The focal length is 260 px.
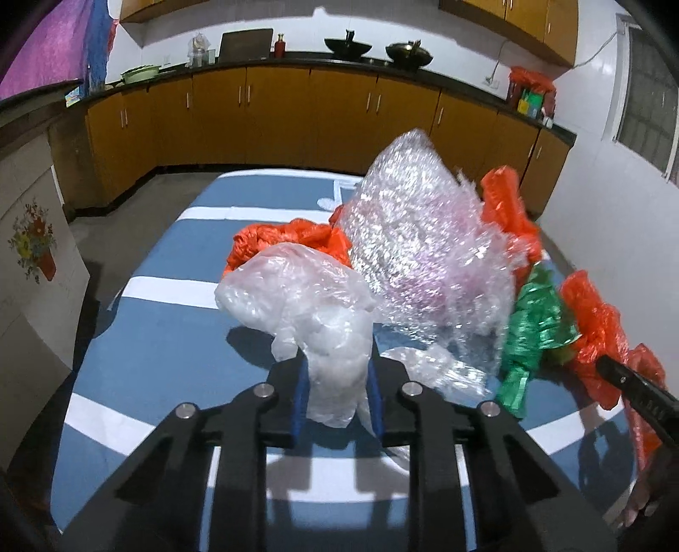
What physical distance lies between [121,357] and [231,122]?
1626mm

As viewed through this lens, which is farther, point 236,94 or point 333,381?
point 236,94

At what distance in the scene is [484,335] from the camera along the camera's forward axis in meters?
0.171

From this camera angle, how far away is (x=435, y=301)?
177 millimetres

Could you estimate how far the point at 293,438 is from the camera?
64mm

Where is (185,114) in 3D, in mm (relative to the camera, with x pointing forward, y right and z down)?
(1221, -988, -1059)

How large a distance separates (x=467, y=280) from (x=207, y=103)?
1740mm

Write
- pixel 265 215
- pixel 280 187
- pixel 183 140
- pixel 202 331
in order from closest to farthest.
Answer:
pixel 202 331 → pixel 265 215 → pixel 280 187 → pixel 183 140

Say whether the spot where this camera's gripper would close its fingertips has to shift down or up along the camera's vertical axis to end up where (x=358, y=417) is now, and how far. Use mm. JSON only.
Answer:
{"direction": "down", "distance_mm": 50}

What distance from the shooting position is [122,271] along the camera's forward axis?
2.744 ft

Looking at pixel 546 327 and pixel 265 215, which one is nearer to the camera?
pixel 546 327

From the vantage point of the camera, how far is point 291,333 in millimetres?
117

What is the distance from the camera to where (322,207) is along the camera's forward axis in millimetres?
322

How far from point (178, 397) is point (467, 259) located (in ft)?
0.752

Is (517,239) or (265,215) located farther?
(265,215)

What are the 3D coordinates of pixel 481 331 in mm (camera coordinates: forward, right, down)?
(170, 107, 40)

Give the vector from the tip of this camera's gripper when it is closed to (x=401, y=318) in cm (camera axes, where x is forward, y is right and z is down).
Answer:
(4.8, 4.5, -0.6)

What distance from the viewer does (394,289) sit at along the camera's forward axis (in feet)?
0.612

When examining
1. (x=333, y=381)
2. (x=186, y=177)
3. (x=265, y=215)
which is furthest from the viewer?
(x=186, y=177)

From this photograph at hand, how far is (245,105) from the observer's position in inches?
48.83

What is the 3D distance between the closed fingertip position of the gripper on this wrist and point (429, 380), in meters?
0.057

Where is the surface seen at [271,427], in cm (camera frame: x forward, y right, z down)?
(6.5, -1.9, 4.3)

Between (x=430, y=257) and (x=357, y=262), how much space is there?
0.186ft

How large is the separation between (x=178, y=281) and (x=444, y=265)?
0.744ft

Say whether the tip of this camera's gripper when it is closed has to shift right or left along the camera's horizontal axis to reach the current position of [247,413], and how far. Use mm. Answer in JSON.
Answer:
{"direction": "left", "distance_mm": 26}

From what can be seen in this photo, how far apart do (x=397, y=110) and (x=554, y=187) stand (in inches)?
54.90

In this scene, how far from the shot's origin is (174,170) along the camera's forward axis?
154.7 cm
